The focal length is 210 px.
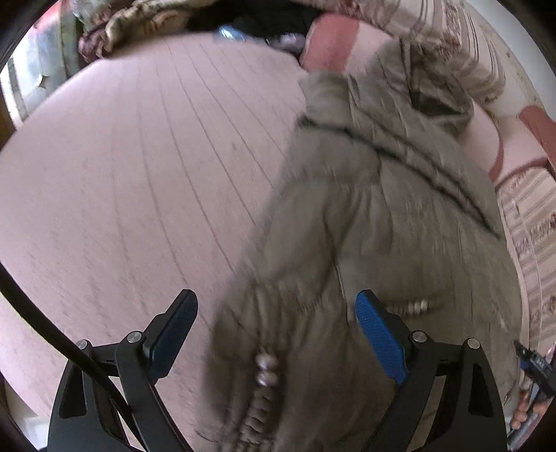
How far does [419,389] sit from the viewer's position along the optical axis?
0.129 feet

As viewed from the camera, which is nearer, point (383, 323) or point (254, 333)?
point (383, 323)

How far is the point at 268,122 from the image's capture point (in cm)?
25.0

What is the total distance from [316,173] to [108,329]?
0.207 metres

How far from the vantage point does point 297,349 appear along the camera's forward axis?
115 millimetres

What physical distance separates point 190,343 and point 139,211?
11.3 cm

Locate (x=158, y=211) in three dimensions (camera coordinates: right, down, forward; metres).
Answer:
(-0.099, -0.018, 0.159)

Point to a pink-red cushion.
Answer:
(330, 38)

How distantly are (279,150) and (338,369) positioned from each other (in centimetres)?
21.7

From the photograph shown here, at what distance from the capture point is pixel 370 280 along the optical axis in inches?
5.86

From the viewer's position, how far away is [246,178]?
0.653ft

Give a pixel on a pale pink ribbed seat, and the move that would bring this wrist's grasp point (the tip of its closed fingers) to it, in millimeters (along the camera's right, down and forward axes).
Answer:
(121, 173), offset (-151, -93, 32)

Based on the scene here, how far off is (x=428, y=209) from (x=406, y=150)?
0.081 meters

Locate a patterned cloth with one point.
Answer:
[132, 24]

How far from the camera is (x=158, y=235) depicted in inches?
5.91

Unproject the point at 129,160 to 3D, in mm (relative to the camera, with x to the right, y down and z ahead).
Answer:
(-151, -75, 172)

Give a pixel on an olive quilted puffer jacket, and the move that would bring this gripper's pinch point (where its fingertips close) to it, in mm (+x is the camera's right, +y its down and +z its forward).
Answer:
[382,208], offset (101, -59, 57)

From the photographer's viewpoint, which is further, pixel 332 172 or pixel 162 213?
pixel 332 172

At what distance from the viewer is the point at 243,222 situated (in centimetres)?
17.8

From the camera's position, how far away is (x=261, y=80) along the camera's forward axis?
0.307m

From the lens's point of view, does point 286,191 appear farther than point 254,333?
Yes
